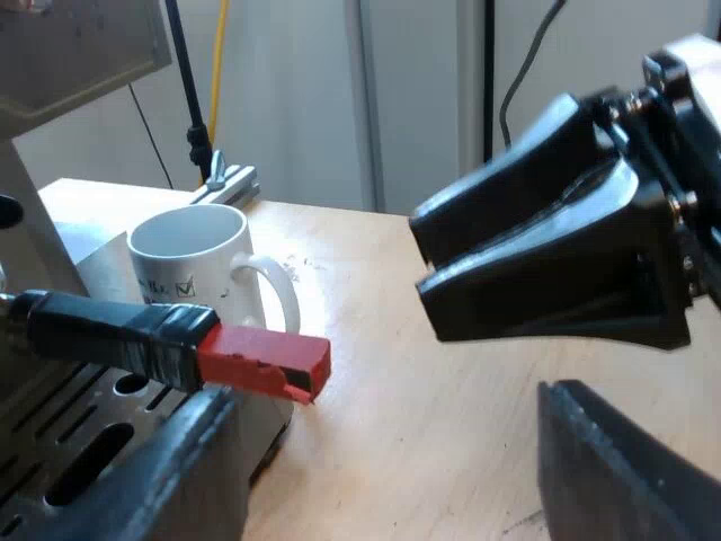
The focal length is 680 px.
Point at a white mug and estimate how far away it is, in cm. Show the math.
Pixel: (221, 262)
Endpoints: (130, 251), (285, 272)
Apparent size = sqrt((285 - 130)**2 + (272 - 251)**2) = 156 px
Physical size ~ 9.9 cm
Distance from the camera = focal length * physical size / apparent size = 680 * 9.9 / 156 = 43.2 cm
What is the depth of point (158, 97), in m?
1.352
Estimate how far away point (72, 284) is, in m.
0.429
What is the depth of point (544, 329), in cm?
20.6
